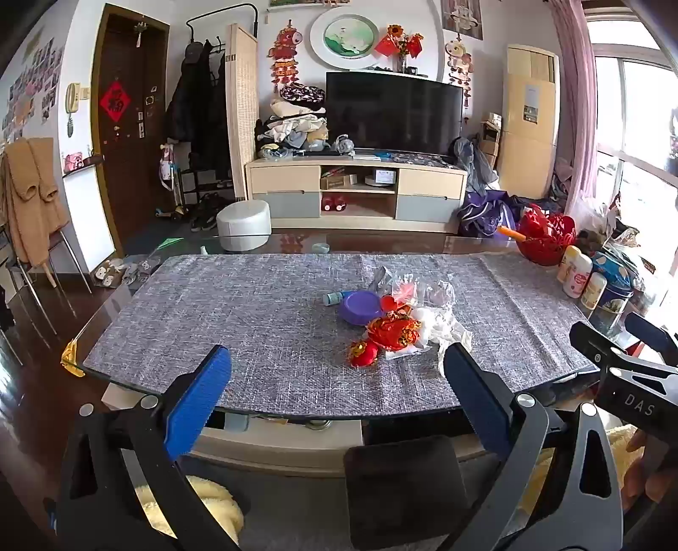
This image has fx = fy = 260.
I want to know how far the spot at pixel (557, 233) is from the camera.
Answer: 1.8 feet
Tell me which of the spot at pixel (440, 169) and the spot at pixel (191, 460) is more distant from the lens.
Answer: The spot at pixel (440, 169)
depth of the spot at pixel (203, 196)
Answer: 6.2 feet
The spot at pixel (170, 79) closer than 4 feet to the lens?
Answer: No
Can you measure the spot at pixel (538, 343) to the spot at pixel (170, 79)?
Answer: 9.2 feet
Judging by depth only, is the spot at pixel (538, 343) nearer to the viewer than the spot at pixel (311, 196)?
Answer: Yes
